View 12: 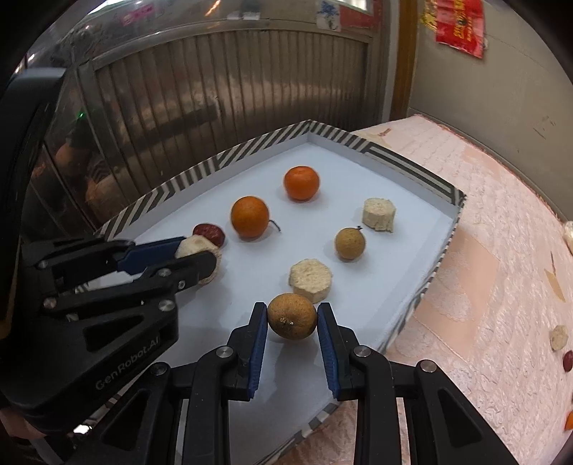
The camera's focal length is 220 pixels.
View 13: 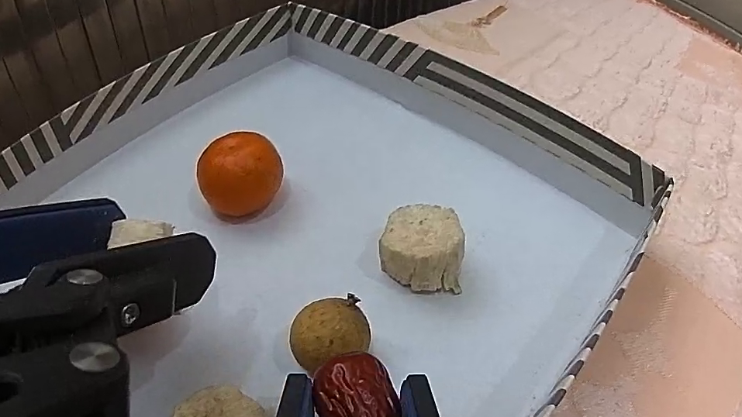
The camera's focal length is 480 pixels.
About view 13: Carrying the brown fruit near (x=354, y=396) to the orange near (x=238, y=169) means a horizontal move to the left in the frame.
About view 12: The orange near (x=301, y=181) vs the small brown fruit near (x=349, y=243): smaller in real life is the small brown fruit.
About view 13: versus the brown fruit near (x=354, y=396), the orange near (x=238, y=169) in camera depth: farther
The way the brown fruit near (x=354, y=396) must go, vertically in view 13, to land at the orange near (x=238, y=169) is up.
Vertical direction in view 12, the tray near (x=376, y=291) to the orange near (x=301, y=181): up.
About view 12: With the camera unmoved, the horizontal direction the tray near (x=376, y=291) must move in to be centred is left.
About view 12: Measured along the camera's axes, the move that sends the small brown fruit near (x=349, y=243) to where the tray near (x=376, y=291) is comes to 2.0 cm to the right, 3.4 cm down and 0.4 cm back.
